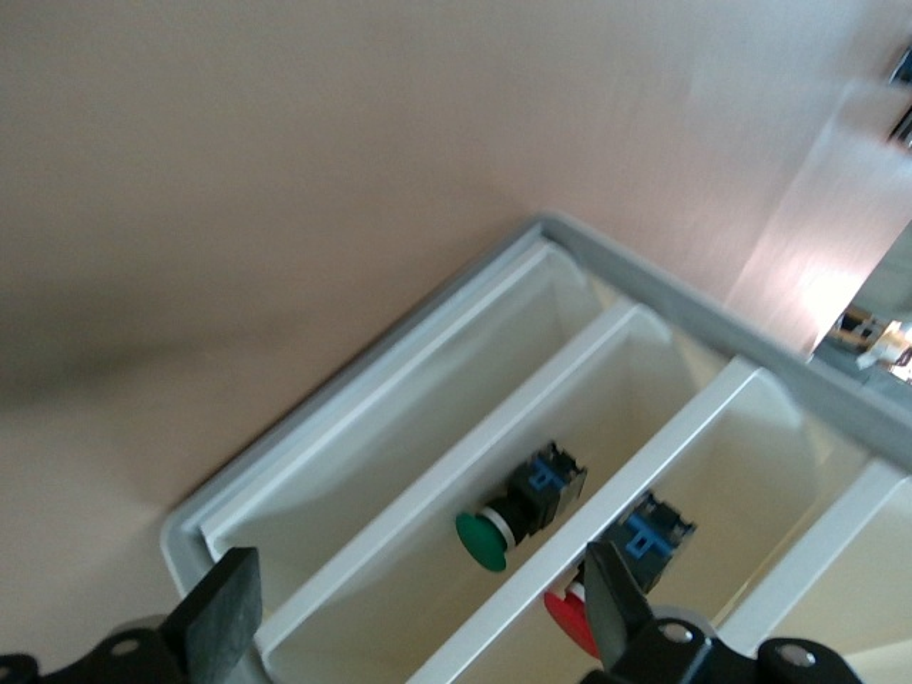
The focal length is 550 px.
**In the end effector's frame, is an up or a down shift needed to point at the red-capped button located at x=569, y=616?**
To aim directly at the red-capped button located at x=569, y=616, the end effector must shift, in its own frame, down.

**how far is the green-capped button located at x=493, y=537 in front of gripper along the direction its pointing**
133 millimetres along the approach axis.

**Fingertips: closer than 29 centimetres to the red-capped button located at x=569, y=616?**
yes

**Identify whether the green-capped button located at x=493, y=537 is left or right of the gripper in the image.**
The answer is right.

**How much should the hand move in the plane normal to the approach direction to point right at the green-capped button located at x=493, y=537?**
The gripper should go 28 millimetres to the right and 53 millimetres down.

